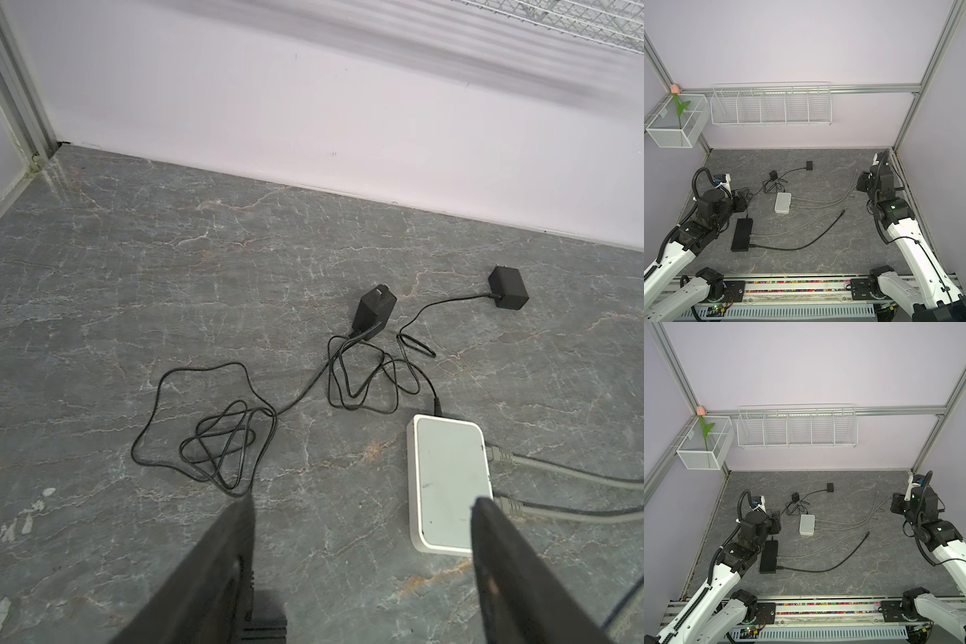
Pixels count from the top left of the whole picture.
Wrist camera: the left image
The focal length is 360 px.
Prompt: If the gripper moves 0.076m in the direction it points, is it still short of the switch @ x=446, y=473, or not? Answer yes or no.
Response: yes

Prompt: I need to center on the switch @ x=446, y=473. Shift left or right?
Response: right

